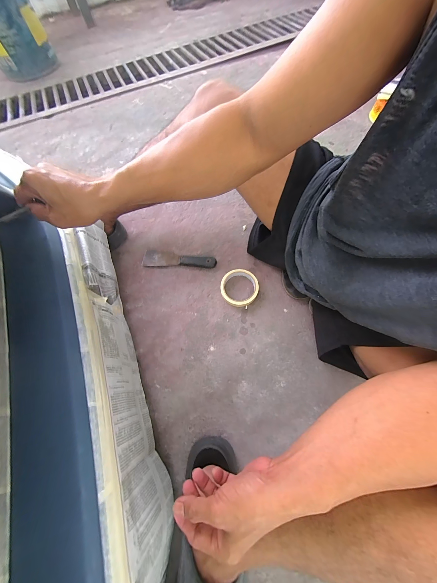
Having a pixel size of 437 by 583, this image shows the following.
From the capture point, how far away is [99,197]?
273 mm

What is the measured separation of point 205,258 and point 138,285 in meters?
0.192

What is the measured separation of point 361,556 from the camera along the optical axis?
21.6 cm

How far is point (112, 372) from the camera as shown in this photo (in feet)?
1.032

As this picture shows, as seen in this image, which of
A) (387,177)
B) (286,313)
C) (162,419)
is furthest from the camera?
(286,313)

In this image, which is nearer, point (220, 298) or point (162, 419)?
point (162, 419)

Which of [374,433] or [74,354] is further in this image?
[74,354]

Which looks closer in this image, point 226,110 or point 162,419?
point 226,110

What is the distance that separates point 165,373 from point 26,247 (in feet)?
1.115

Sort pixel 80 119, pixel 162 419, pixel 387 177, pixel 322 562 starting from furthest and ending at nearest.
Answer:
pixel 80 119 > pixel 162 419 > pixel 322 562 > pixel 387 177

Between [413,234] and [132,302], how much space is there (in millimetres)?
537

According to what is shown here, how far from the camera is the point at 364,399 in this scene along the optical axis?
0.793 feet

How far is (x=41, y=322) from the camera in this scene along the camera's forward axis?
0.300m

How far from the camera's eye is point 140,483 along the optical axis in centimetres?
28.9

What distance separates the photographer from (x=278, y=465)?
0.801ft

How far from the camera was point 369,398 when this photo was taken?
24.0 cm

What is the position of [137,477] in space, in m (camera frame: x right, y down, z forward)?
(-0.113, 0.259, 0.292)

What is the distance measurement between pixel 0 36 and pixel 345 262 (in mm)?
1542

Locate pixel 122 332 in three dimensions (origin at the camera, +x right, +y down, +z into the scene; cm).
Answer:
(-19.2, 8.3, 42.0)

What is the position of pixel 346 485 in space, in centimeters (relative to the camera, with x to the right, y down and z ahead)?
(12.6, 19.2, 20.7)

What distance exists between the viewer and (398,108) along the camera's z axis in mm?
173

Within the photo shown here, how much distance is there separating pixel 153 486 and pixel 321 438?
25.9cm

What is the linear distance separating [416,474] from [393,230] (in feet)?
0.800
